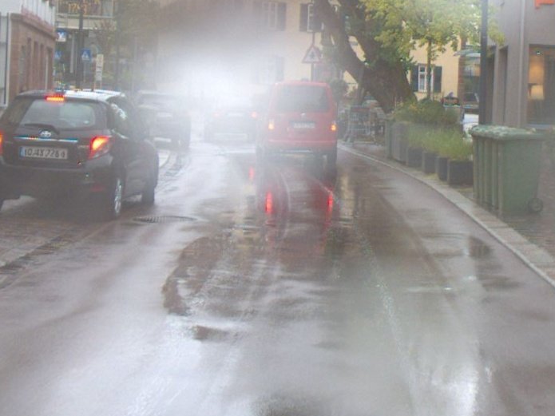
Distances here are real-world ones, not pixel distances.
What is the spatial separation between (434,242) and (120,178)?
13.8 ft

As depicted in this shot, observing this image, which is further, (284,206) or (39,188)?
(284,206)

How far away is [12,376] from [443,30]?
23484 mm

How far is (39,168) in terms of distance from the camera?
1553 cm

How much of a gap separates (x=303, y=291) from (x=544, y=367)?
3.10 m

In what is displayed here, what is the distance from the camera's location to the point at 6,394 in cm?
661

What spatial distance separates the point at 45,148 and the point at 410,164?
14.3 meters

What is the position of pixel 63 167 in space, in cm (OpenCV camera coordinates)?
(-253, -47, 1555)

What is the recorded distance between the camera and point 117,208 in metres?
15.8

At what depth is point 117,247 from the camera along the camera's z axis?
42.3ft

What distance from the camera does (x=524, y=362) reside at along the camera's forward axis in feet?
24.7

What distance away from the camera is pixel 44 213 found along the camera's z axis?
1572 centimetres

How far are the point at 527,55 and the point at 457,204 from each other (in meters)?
19.8

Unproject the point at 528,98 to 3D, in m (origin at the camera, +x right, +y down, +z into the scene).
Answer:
(7.44, -3.07, 37.75)

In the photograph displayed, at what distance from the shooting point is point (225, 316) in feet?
30.4

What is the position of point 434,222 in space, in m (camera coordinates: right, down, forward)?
(1.99, 0.17, 16.23)

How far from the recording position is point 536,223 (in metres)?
17.4

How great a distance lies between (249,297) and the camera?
32.5ft

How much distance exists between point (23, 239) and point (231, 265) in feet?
9.20
